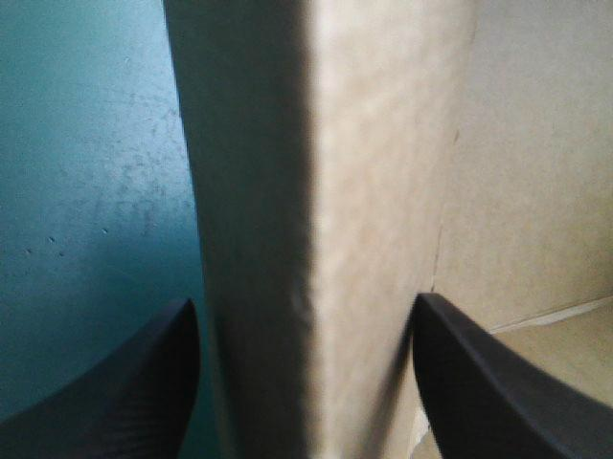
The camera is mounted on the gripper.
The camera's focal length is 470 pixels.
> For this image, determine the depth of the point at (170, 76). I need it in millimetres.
~345 millimetres
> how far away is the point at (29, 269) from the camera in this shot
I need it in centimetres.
~28.3 centimetres
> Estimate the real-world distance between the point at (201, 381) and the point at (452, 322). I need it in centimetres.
~24.8 centimetres
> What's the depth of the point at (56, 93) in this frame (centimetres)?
~31.0 centimetres
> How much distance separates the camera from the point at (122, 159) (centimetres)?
~31.9 centimetres
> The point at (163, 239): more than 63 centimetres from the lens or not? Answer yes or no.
No
